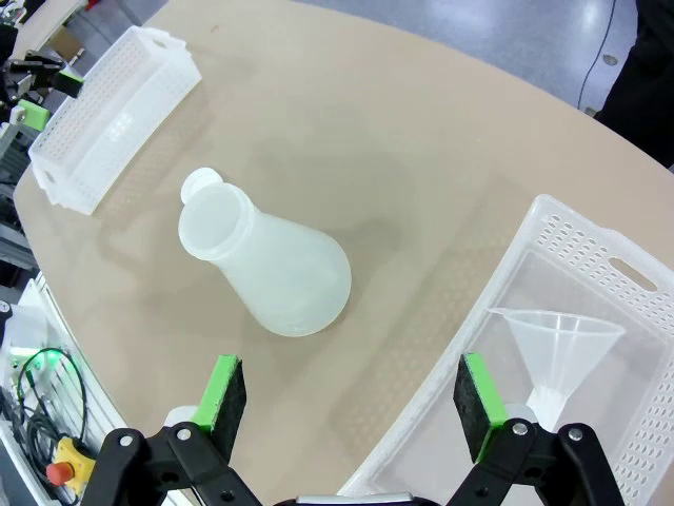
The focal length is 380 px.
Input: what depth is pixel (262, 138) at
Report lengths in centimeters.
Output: 42.7 cm
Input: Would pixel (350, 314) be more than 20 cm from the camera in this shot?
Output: yes
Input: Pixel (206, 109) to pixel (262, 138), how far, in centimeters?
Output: 11.5 cm
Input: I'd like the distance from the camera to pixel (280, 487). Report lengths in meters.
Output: 0.312 m
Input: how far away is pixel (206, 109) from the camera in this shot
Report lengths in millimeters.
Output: 467 mm
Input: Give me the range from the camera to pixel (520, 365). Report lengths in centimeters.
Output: 29.5 cm
